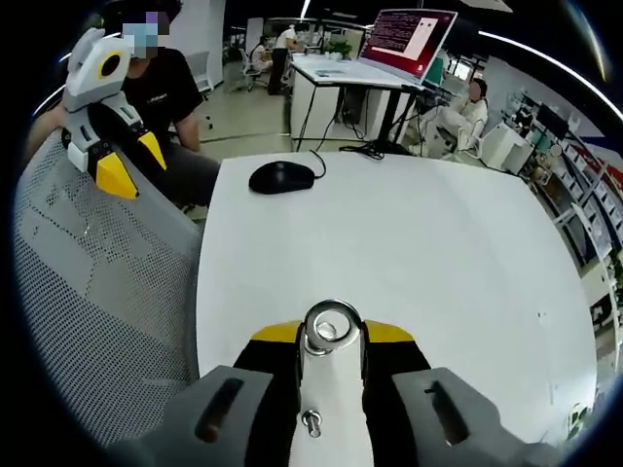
Of the spot at pixel <184, 130> and the spot at pixel <229, 176>, the one sitting further away is the spot at pixel <184, 130>.
In this image, the depth of the spot at pixel <289, 231> is roughly 11.5 inches.
The depth gap between the spot at pixel <265, 200> and the farther spot at pixel <401, 191> is 2.2 inches.
From the spot at pixel <265, 200> to the spot at pixel <241, 339> it is 8.4 inches.
Straight-line distance, the spot at pixel <401, 191> to the spot at pixel <184, 130>: 33.4 inches.
